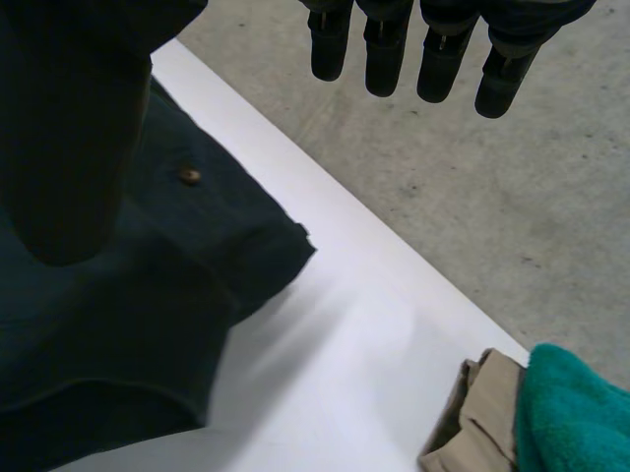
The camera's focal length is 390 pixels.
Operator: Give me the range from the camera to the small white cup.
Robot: Not visible
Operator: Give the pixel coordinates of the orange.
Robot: No orange in view
Operator: Give the depth of the spot at pixel (620, 186) relative to the camera.
Robot: About 51.7 centimeters
Operator: camera to the spot at pixel (417, 267) distance pls
Robot: About 59.6 centimeters
